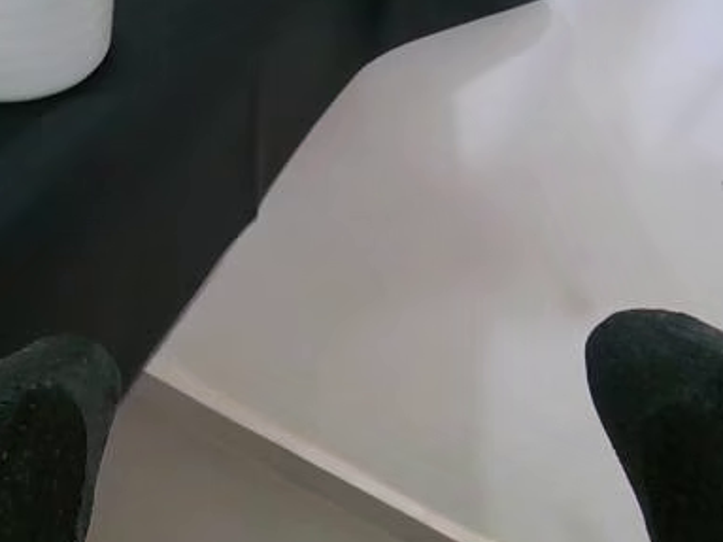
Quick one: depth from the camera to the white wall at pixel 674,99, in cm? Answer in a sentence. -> Along the camera's viewing axis, the white wall at pixel 674,99 is 47.9 cm out.
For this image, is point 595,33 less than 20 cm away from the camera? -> No.
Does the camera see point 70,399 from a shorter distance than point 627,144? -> Yes.
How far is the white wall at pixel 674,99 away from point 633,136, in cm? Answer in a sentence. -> distance from the white wall at pixel 674,99 to point 633,136 is roughly 3.5 cm
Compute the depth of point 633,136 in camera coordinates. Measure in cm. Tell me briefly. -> Point 633,136 lies at roughly 50.3 cm from the camera.
